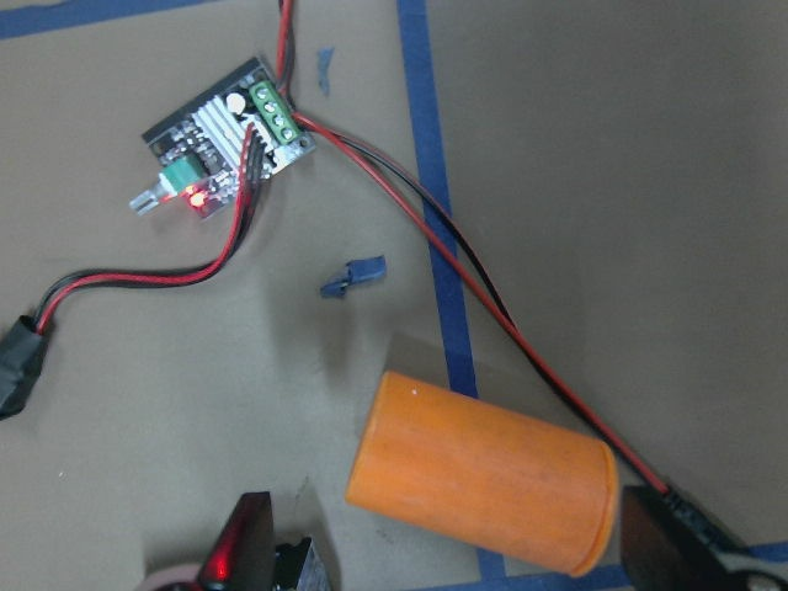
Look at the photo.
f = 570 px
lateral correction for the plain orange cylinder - 0.014 metres to the right
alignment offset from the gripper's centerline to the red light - 0.085 metres to the left / 0.088 metres up
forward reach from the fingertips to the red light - 0.056 metres
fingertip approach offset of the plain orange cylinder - 0.019 metres
